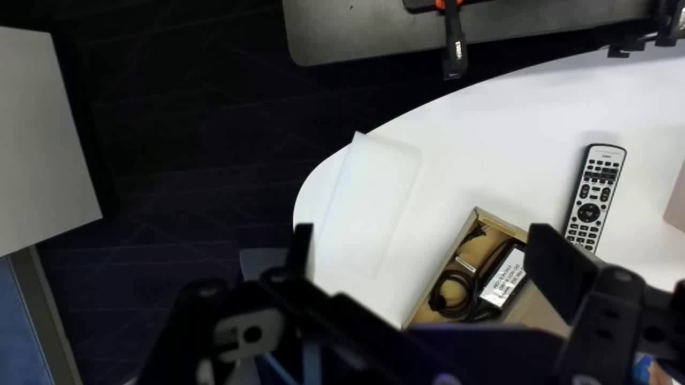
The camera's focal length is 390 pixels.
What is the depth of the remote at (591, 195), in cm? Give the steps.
Physical size ≈ 5.3 cm
Edges: (574, 191), (611, 201)
Size in pixels = √((611 - 574)² + (201 - 191)²) = 38 px
Depth = focal length · physical size / size in pixels = 390 · 5.3 / 38 = 54.4 cm
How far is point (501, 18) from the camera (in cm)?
44.5
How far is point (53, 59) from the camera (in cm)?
151.0
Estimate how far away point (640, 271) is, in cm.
60.0
